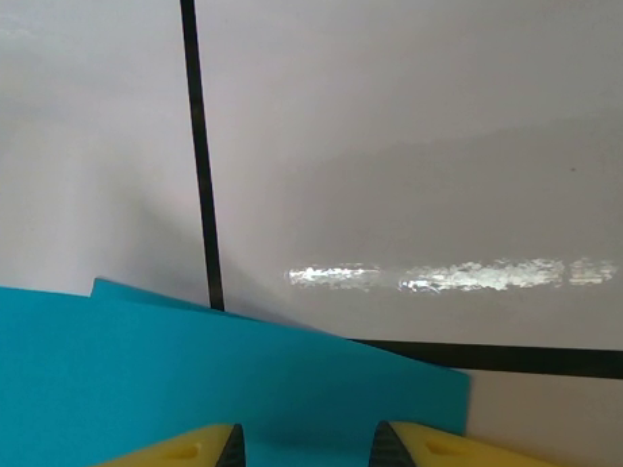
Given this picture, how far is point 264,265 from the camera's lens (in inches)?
4.09

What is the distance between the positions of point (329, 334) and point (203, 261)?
0.033 m

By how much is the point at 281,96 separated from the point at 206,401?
0.063 metres

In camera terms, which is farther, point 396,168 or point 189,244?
point 189,244

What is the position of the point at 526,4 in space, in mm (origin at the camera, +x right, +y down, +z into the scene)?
(30, -32, 75)

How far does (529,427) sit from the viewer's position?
3.10 inches

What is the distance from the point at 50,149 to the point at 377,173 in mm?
95

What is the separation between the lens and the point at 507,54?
0.077m

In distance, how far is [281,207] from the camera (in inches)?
3.96

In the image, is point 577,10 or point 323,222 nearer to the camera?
point 577,10

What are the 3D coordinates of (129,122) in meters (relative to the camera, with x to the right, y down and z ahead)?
(-0.042, -0.026, 0.122)

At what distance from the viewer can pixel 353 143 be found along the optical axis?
9.2cm

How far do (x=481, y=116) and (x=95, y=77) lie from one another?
9.3 centimetres

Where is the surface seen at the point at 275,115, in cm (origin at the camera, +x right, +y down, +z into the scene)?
(-0.7, -2.2, 10.0)

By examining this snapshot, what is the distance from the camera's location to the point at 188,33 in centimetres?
11.1

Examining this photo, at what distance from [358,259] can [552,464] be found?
42 mm

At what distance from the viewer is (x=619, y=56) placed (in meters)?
0.070

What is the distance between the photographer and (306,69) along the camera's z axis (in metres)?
0.096

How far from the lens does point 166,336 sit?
11.3cm

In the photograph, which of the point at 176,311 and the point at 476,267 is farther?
the point at 176,311

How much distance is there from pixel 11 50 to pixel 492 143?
0.134 m
